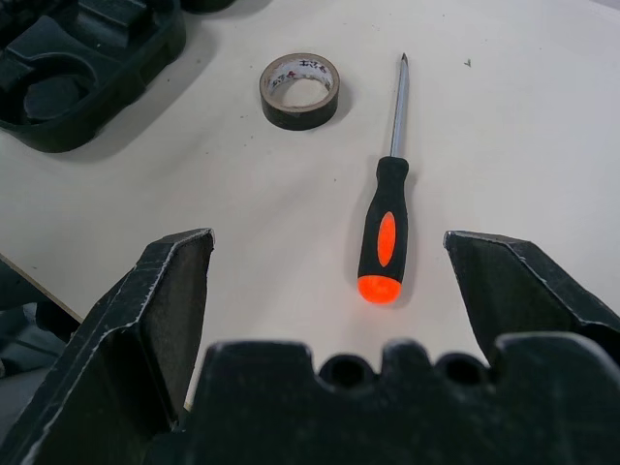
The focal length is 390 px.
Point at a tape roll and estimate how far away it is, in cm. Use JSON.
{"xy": [294, 67], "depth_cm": 25.8}
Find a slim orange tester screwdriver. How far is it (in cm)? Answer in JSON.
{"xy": [384, 244], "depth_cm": 19.9}
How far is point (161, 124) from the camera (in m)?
0.247
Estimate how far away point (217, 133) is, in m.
0.244
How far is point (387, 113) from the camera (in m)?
0.251
